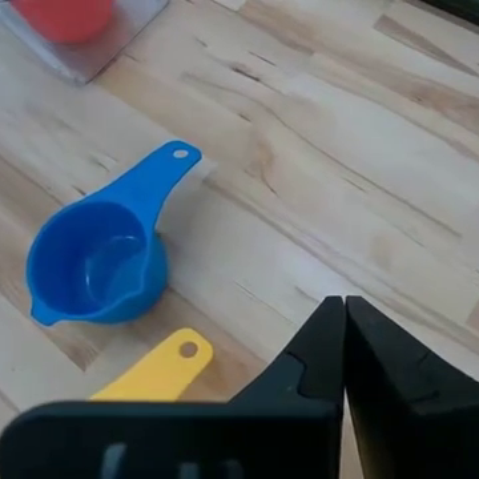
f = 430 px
Q1. Sweeping upward from the bottom border of the picture, would the blue measuring cup at pixel column 99, row 261 be reached before the red cup at pixel column 68, row 20? Format: JSON
A1. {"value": "yes"}

Q2. Suppose a toy car drives from the blue measuring cup at pixel column 99, row 261 straight to the photo's right side. Does it have to cross the middle of the photo? Format: JSON
A2. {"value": "yes"}

Q3. Which direction in the picture, right or left, would the blue measuring cup at pixel column 99, row 261 travel if it were pushed directly toward the gripper? Format: JSON
A3. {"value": "right"}

